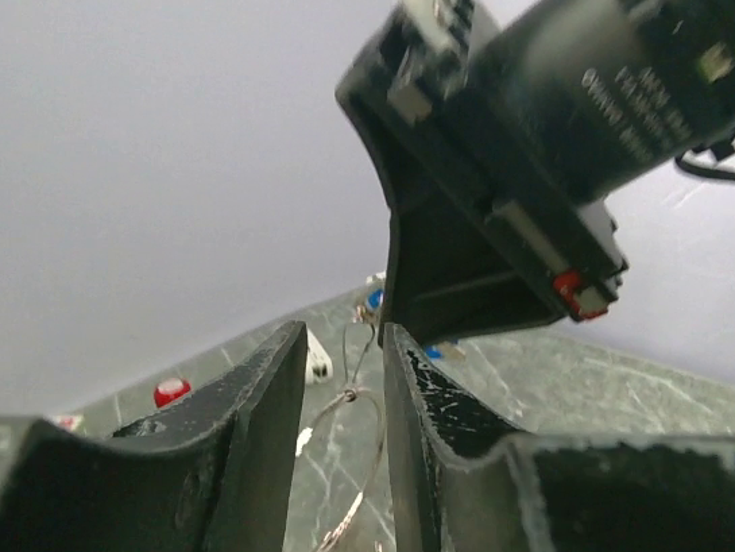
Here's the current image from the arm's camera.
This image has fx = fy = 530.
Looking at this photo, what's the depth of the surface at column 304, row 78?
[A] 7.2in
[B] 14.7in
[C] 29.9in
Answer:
C
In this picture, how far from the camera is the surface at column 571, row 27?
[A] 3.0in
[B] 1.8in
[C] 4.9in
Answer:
C
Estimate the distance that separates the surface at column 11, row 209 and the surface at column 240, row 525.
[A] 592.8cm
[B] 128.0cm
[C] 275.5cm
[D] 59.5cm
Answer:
D
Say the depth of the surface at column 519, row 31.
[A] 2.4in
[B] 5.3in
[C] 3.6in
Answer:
B
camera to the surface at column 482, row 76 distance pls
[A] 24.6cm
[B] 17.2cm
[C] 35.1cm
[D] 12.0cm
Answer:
D
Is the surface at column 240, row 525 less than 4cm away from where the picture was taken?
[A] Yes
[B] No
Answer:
B
